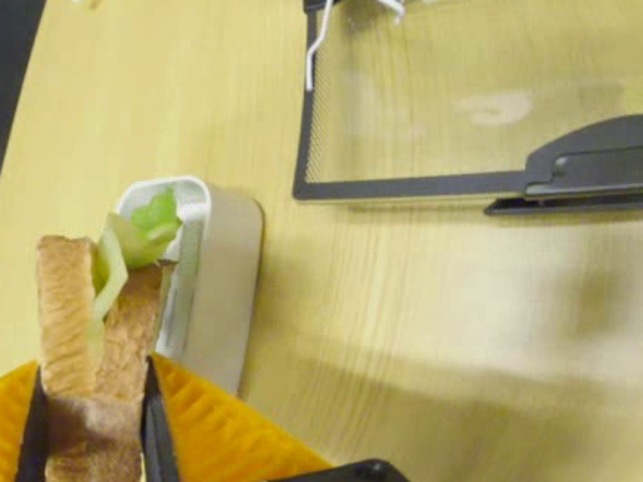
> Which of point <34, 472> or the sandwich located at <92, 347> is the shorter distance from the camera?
Point <34, 472>.
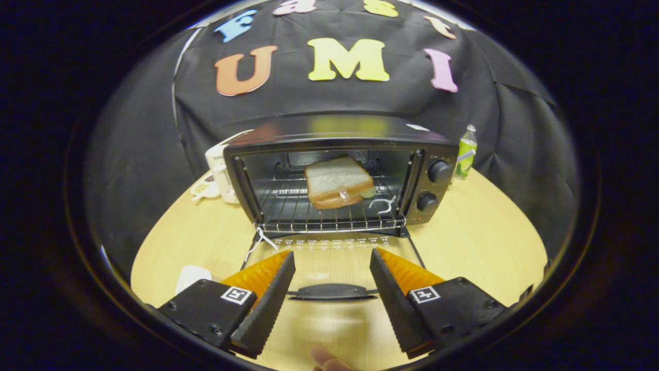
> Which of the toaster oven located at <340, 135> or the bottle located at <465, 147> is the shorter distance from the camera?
The toaster oven.
